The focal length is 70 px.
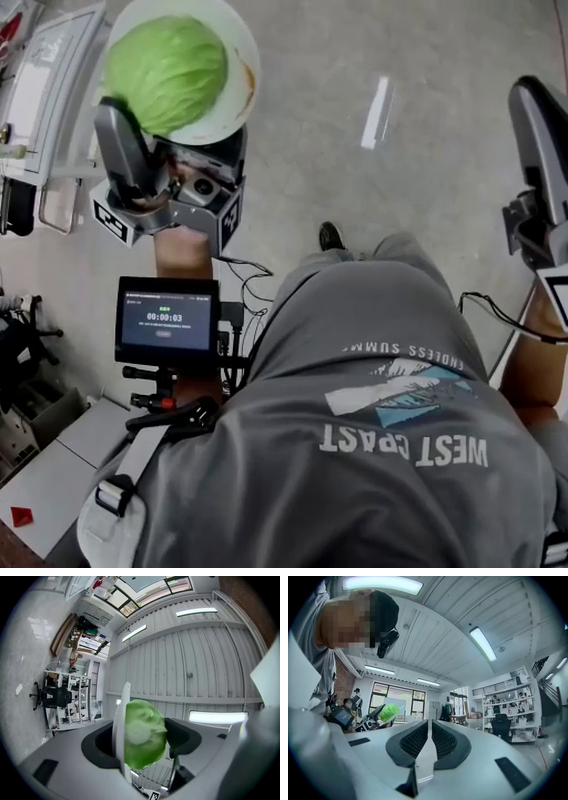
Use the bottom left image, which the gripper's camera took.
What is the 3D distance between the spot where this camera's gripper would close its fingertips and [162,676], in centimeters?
156.2

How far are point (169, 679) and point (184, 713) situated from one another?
845 mm

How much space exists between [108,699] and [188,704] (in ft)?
9.96

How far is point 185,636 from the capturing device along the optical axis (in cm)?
117.8

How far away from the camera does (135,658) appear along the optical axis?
1.99 metres

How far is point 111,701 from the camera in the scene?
2.70m

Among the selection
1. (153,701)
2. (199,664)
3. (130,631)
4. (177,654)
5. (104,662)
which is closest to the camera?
(199,664)

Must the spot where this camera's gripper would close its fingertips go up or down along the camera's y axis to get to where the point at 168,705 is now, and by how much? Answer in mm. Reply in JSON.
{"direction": "down", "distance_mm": 396}

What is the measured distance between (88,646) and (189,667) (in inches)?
185.39

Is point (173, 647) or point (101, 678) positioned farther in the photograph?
point (101, 678)

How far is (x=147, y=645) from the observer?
174.5cm

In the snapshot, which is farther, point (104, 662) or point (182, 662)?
point (104, 662)

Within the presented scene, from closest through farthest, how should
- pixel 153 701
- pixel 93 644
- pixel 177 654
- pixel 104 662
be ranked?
pixel 177 654
pixel 153 701
pixel 93 644
pixel 104 662

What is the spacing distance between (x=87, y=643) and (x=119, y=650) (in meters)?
2.40

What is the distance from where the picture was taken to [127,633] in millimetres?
2247

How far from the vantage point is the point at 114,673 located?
2555mm

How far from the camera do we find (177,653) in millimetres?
1324

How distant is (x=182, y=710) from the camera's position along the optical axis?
1.29m

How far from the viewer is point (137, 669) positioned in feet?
6.37

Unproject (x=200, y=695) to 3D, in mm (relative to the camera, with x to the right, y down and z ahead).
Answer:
(1263, 187, 1093)

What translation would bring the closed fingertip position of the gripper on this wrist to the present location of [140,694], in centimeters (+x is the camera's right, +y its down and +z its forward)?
(-0.6, 16.3, 175.4)

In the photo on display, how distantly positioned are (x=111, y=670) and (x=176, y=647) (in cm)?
258.5

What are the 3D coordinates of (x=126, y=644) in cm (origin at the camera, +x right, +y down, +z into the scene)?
(-52.1, -157.2, 221.3)

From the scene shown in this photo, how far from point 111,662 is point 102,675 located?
59.14 inches

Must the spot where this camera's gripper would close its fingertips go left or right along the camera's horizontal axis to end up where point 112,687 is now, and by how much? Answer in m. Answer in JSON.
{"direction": "left", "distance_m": 1.176}

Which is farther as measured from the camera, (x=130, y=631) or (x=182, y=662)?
(x=130, y=631)

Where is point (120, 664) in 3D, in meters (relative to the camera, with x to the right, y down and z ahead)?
(-0.753, -0.835, 2.361)
